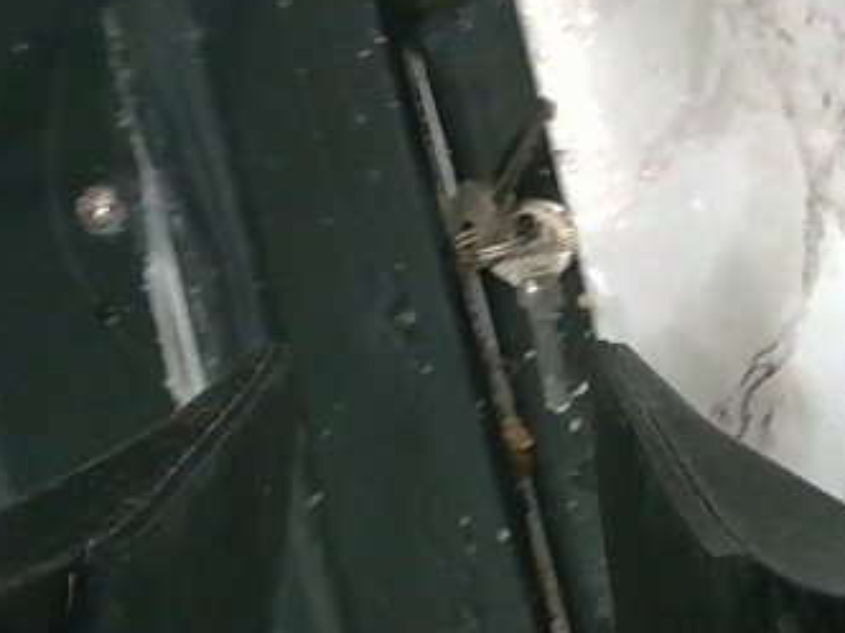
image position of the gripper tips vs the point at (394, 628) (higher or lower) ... higher
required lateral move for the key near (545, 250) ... right
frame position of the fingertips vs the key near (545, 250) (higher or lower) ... lower
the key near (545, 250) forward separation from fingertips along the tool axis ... 45 millimetres
